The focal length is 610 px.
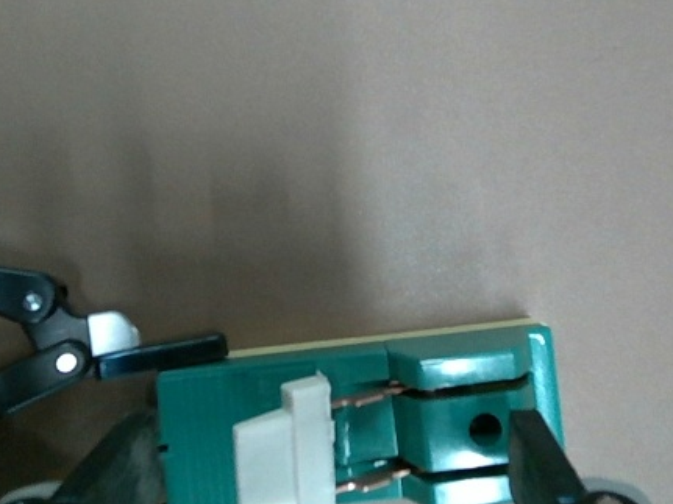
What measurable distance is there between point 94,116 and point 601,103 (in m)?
0.175

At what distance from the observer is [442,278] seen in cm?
20.5

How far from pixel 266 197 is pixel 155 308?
5.2 centimetres

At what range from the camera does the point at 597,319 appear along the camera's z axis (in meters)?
0.206

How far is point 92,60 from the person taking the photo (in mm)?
204

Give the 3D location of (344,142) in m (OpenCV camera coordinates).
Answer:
(0.003, -0.037, 0.205)

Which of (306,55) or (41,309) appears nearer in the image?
(41,309)

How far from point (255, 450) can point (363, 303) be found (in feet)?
0.215

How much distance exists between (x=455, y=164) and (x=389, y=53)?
0.146ft

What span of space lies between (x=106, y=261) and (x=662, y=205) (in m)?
0.192

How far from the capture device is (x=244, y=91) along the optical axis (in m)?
0.204

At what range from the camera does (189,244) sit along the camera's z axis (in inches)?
8.04

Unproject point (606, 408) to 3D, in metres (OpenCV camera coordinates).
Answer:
(0.093, 0.054, 0.206)

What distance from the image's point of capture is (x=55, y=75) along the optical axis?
0.204m

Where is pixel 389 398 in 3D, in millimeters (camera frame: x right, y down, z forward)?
(15, 42, 174)

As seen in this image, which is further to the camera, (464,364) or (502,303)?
(502,303)

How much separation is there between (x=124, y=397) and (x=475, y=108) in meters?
0.152

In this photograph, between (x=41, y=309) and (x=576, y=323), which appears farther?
(x=576, y=323)

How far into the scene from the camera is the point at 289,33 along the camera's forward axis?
204 millimetres

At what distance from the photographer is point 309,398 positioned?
15.7cm

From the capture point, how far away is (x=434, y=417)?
16.1 cm
